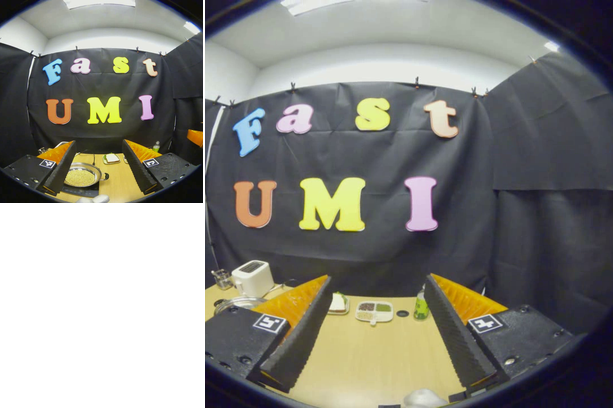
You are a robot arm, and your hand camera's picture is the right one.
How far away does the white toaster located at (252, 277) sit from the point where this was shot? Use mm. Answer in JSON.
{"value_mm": 514}

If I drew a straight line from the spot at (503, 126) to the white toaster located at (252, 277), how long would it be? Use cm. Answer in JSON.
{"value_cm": 153.1}

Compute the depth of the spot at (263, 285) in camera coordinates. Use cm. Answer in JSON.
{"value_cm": 58.4}

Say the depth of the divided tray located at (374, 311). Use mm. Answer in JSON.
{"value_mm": 638}

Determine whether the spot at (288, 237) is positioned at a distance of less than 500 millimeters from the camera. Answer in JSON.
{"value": false}

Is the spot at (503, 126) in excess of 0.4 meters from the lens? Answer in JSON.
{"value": true}

